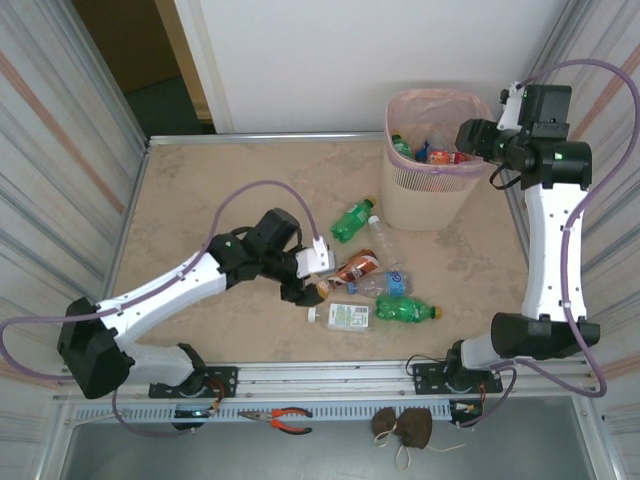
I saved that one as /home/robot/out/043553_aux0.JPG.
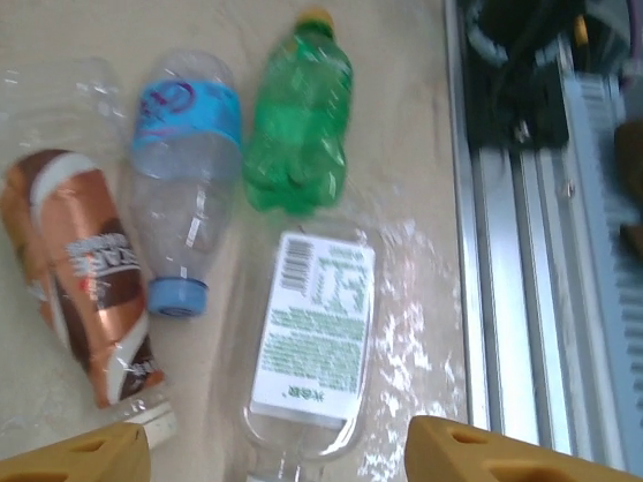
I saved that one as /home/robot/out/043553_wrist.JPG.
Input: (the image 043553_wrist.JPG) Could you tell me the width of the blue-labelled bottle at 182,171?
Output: 2.7 inches
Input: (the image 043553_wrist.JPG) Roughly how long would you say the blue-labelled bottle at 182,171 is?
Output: 6.4 inches
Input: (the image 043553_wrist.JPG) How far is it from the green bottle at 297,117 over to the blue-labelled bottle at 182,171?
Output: 2.9 inches
